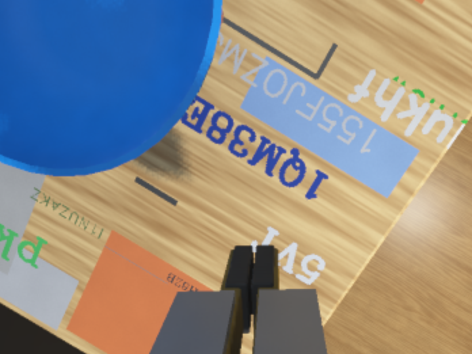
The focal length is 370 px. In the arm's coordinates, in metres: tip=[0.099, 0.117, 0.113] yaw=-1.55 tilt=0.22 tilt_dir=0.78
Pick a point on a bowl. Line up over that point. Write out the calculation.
Bowl: at (49, 21)
Where the gripper would land: (273, 237)
Error right in the image ≈ -0.103 m
Error up in the image ≈ 0.102 m
Image right, in the arm's axes = (cos(yaw), sin(yaw)) = (cos(-1.55), sin(-1.55)) = (0.021, -1.000)
Image up, in the arm's axes = (-sin(yaw), cos(yaw)) = (1.000, 0.021)
Move = error right × image right + error up × image up = -0.103 × (0.021, -1.000) + 0.102 × (1.000, 0.021) = (0.100, 0.105) m
New position = tip + move = (0.099, 0.117) + (0.100, 0.105) = (0.199, 0.222) m
Distance to move = √(0.100² + 0.105²) = 0.145 m
Lined up before the move (within 0.02 m)? 0.145 ≥ 0.02, so no
